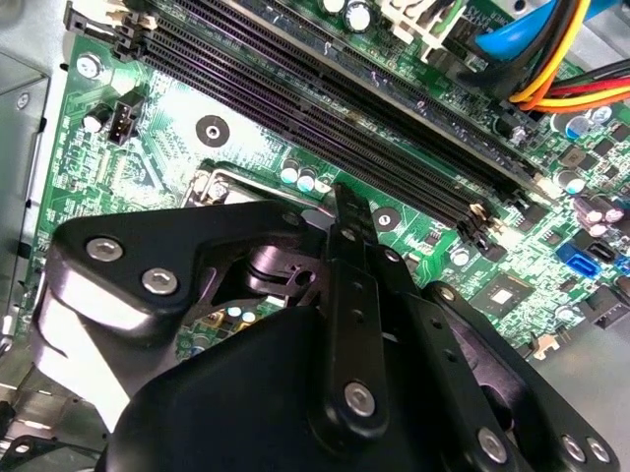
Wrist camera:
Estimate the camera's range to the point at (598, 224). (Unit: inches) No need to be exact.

Estimated at 6 inches.

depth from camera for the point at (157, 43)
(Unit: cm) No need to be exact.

Somewhere near 12 centimeters.

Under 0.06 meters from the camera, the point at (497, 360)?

no

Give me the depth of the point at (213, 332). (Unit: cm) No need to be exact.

I'd estimate 20 centimeters.

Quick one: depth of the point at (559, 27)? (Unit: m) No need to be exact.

Looks like 0.08 meters.

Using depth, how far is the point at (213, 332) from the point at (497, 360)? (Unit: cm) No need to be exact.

It comes to 14 centimeters.

